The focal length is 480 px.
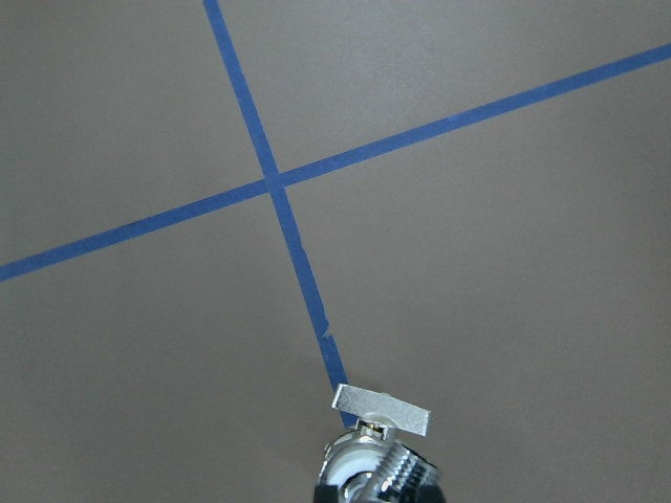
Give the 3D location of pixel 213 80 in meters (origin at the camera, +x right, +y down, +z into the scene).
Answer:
(-0.085, -0.118, 0.336)

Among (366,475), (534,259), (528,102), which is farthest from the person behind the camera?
(528,102)

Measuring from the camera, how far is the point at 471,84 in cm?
32.9

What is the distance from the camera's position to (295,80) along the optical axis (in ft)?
1.10

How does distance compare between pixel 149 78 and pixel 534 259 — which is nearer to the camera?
pixel 534 259

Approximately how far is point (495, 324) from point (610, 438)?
9.1cm

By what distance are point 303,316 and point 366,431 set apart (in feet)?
0.28

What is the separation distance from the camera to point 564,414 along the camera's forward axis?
0.28m

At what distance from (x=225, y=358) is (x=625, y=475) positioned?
9.54 inches

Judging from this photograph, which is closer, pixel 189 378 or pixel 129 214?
pixel 189 378

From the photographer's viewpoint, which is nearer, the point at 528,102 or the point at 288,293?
the point at 288,293

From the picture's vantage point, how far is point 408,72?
1.092 ft

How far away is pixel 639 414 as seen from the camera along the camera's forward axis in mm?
282

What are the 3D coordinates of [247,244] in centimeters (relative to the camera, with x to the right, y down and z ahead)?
(-5.6, -0.3, 31.1)

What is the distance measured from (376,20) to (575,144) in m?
0.16

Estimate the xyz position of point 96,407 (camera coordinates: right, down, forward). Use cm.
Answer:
(-14.5, 9.6, 29.3)

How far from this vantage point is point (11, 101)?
0.34m

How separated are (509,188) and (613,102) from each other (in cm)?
9.5

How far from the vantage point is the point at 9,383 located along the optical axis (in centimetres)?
29.7

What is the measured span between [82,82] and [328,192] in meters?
0.19

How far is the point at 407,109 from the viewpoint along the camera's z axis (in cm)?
32.7

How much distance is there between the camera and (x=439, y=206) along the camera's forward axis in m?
0.31

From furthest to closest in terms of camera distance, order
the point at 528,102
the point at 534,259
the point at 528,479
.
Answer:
the point at 528,102 → the point at 534,259 → the point at 528,479
